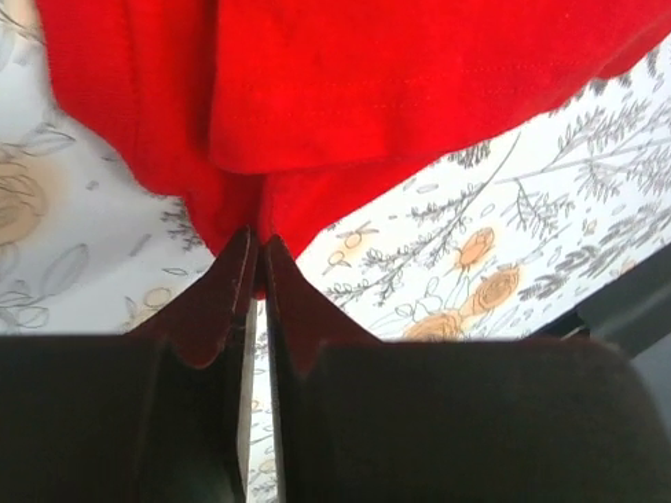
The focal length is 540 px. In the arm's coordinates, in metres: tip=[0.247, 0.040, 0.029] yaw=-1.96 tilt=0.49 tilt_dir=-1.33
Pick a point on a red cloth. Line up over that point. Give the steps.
Red cloth: at (288, 22)
Where the gripper would land: (243, 220)
Error right in the image ~ 0.014 m
Error up in the image ~ 0.055 m
Image right, in the arm's axes = (cos(yaw), sin(yaw)) = (cos(-1.96), sin(-1.96)) = (-0.379, -0.925)
Image up, in the arm's axes = (-sin(yaw), cos(yaw)) = (0.925, -0.379)
Move = error right * image right + error up * image up = 0.014 * (-0.379, -0.925) + 0.055 * (0.925, -0.379) = (0.046, -0.034) m
Target = tip + move = (0.247, 0.040) + (0.046, -0.034) = (0.293, 0.006) m
Distance to move = sqrt(0.046**2 + (-0.034)**2) = 0.057 m
Lined up before moving (within 0.02 m)? 0.057 >= 0.02, so no
